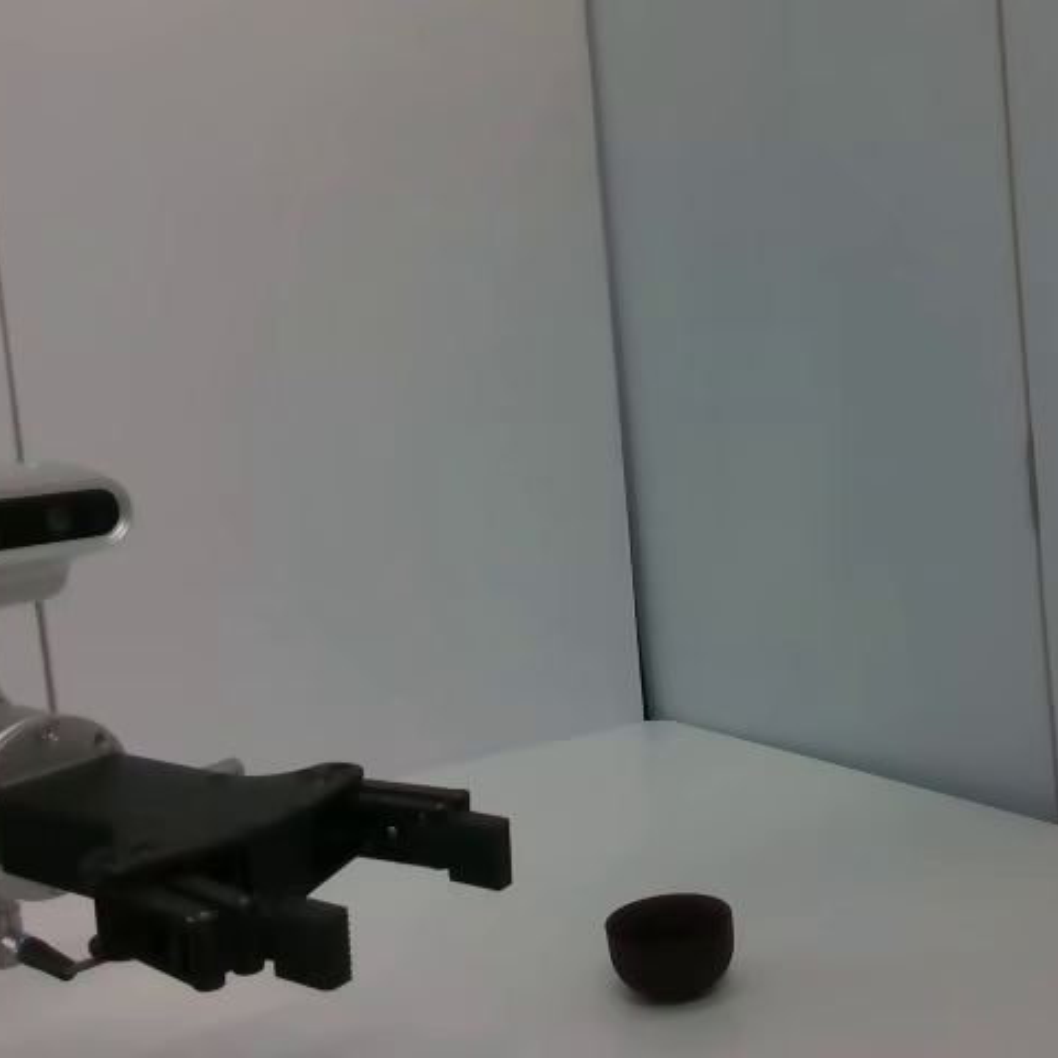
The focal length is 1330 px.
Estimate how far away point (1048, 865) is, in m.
0.64
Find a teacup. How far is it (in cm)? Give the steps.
Pixel: (673, 942)
Edge pixels: (609, 948), (732, 948)
Size in pixels = 732 - 609 = 123 px
Actual size ≈ 4.8 cm
Distance = focal length × actual size / size in pixels = 1330 × 4.8 / 123 = 51.9 cm
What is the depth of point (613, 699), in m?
1.01
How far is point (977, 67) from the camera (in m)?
0.69
